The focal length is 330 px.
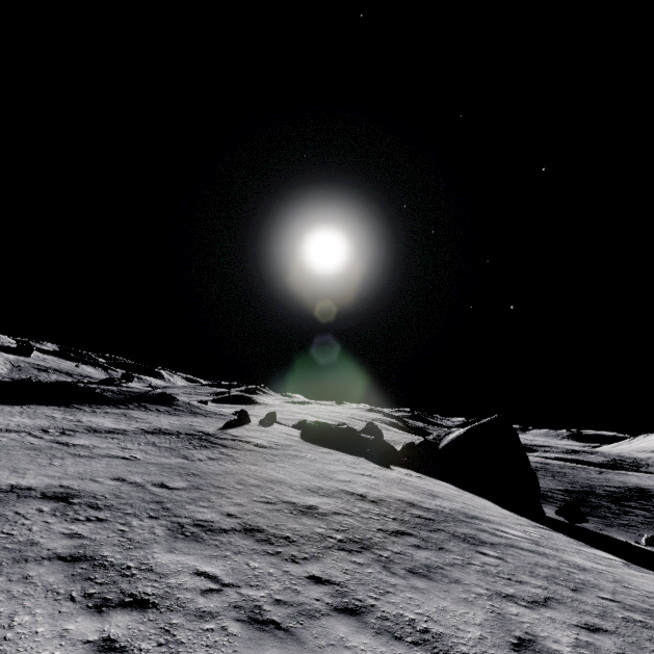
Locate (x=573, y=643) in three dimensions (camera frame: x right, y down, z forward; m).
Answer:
(4.75, 6.15, 6.40)

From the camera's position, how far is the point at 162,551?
7.69 metres

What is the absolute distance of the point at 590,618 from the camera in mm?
7423

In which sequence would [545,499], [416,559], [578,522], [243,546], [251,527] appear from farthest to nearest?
[545,499] → [578,522] → [251,527] → [416,559] → [243,546]

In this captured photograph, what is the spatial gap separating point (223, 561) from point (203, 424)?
77.7 feet

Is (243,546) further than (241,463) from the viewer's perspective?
No

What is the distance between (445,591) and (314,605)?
3.29 m

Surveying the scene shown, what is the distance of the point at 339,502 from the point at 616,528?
41.1 meters

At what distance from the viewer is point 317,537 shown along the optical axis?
383 inches

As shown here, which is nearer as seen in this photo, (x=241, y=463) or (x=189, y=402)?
(x=241, y=463)

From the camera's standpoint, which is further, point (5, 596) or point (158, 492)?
point (158, 492)

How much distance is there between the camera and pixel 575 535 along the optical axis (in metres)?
15.8

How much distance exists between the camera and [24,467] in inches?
483

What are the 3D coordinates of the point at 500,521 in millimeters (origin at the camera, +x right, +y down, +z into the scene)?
(7982, 9067, 15284)

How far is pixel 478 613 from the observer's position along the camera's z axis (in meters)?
6.93

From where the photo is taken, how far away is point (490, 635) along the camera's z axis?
6269mm

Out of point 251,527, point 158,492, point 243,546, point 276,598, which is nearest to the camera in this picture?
point 276,598

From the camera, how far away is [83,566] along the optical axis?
6.66 m

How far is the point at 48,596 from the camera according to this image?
5.64m

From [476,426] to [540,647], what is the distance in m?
24.7

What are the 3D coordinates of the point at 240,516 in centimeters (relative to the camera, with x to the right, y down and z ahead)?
(-276, 610, 1052)

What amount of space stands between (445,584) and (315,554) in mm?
3220

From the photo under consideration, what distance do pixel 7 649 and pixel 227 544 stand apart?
457 centimetres
